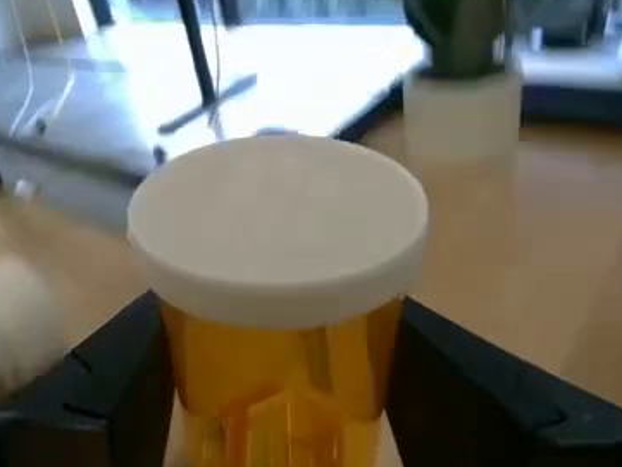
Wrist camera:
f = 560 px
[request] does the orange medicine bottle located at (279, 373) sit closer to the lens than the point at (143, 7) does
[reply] yes
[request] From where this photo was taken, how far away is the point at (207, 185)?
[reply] 8.7 cm
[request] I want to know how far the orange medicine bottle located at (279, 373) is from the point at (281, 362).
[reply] 0.2 cm
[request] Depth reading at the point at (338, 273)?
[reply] 7.3 cm
